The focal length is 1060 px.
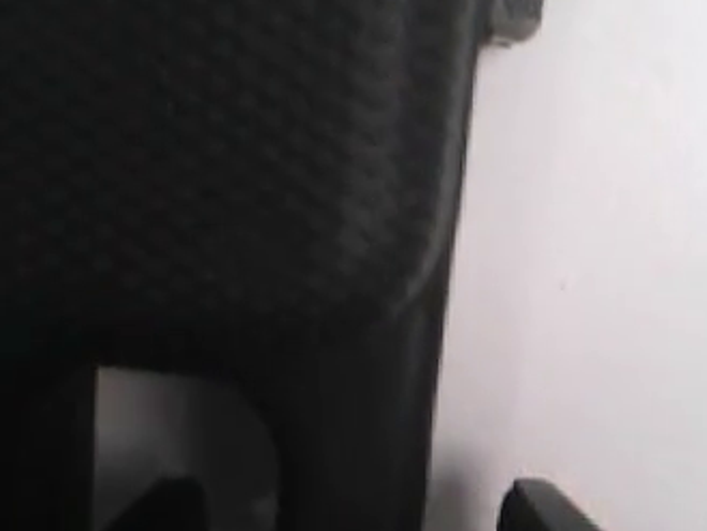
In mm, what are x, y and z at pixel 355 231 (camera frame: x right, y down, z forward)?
(0, -2, 74)

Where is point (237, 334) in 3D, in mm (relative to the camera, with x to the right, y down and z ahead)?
(-8, 5, 76)

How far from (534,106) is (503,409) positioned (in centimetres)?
3.7

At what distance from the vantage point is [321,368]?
8.2 cm

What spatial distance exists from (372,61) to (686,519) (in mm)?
88

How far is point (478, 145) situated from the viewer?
0.416 feet

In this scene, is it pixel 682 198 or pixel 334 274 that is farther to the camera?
pixel 682 198

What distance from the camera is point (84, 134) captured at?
71mm

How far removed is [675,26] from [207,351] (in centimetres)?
7.5

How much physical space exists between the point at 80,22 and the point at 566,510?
2.69 inches

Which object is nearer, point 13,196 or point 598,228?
point 13,196

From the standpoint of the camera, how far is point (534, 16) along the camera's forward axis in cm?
11.7

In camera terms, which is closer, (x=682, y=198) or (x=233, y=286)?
(x=233, y=286)

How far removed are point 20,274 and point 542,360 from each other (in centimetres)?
7.6

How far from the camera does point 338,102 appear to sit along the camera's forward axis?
0.233 feet

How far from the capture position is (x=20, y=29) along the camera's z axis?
0.07 metres

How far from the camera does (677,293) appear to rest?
129 millimetres

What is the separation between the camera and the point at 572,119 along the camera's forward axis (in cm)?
12.6

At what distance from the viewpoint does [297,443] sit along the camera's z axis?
0.09m

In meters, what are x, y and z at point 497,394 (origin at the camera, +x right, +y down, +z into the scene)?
(0.018, 0.016, 0.132)

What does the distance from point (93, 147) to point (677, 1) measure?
79 millimetres
